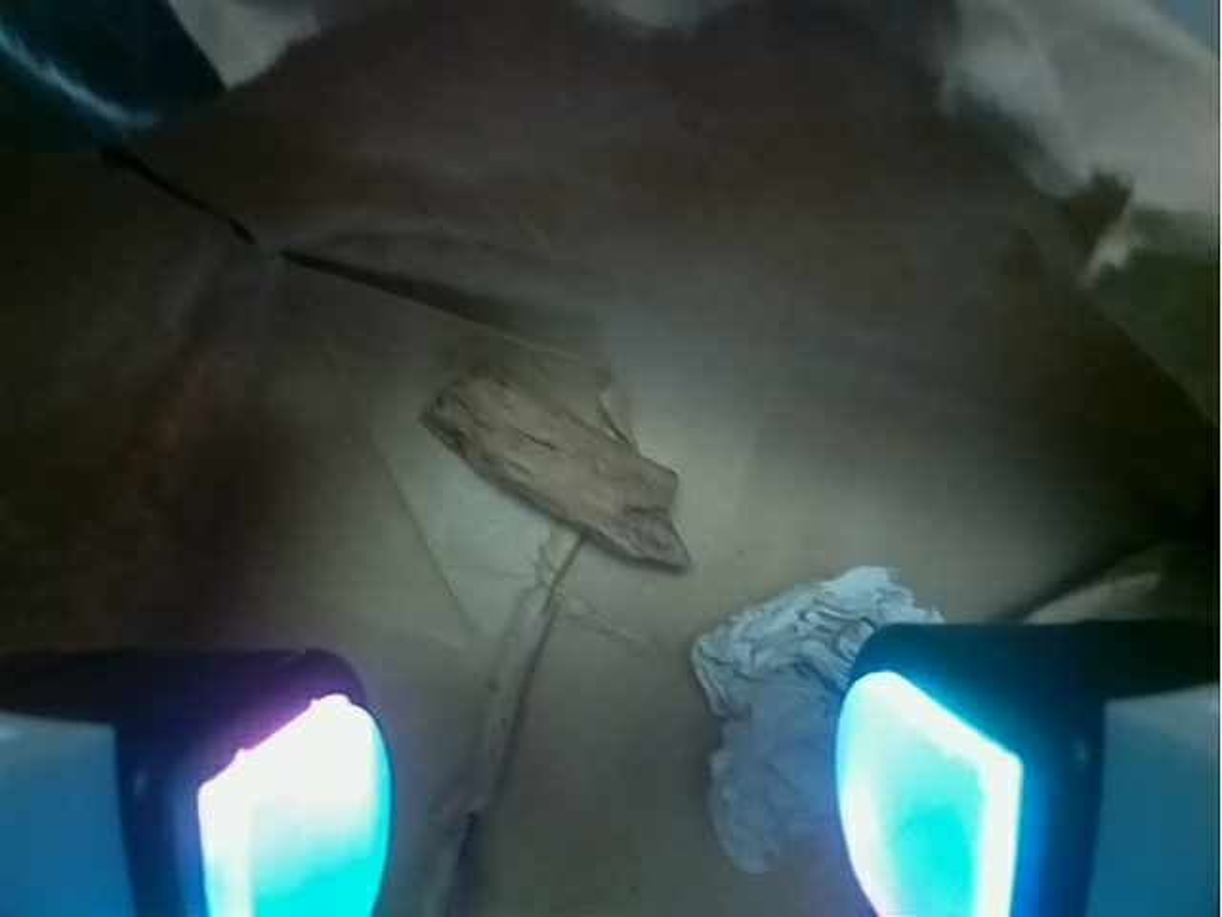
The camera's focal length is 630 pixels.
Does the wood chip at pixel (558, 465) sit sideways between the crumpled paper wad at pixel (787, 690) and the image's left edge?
yes
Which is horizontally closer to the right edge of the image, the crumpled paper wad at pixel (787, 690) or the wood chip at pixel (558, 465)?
the crumpled paper wad
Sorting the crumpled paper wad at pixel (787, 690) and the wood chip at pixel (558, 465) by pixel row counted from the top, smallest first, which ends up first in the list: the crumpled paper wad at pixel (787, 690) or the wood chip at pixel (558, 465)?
the wood chip
